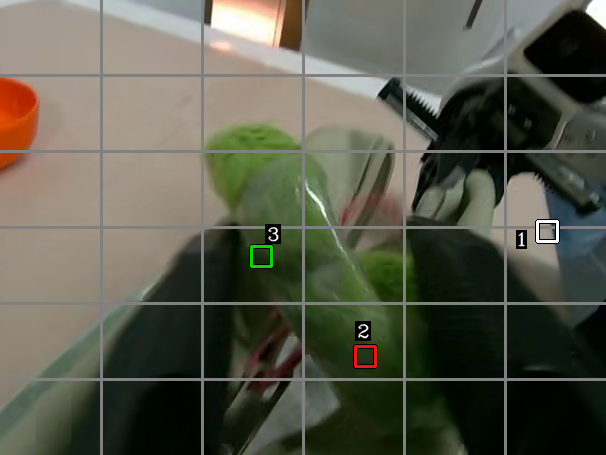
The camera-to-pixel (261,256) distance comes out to 8.7 cm.
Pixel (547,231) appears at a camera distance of 44.3 cm.
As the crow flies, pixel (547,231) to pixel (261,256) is 43.5 cm.
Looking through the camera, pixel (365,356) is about 8.2 cm away.
